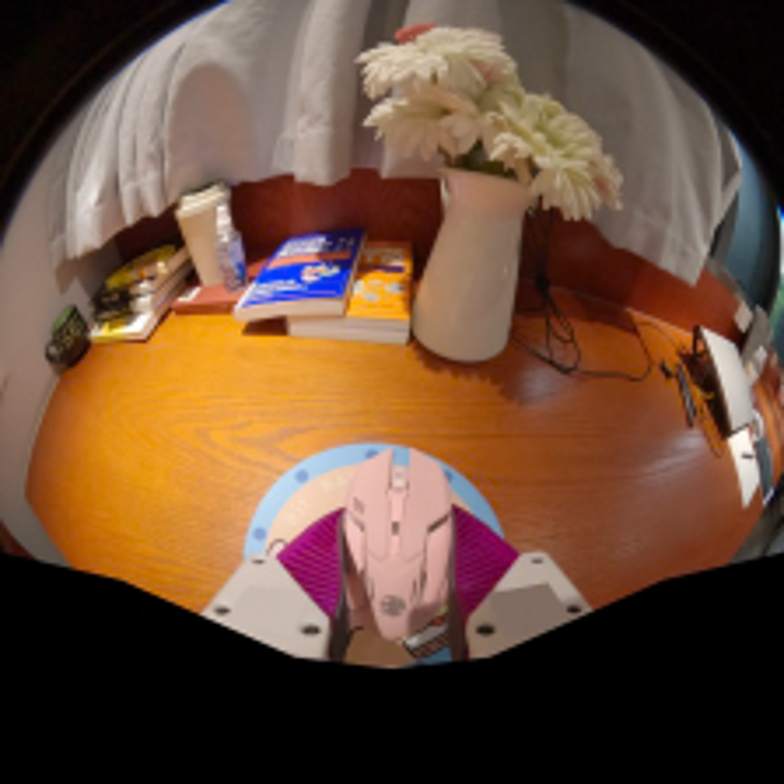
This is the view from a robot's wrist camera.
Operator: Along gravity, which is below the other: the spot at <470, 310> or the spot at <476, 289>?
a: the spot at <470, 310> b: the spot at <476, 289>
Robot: a: the spot at <470, 310>
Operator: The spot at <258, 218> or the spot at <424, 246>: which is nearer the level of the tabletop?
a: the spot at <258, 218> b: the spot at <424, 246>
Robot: b: the spot at <424, 246>
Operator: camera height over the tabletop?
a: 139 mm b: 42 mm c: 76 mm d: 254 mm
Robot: d: 254 mm
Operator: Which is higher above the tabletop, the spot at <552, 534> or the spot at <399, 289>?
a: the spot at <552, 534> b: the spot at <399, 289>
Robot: b: the spot at <399, 289>
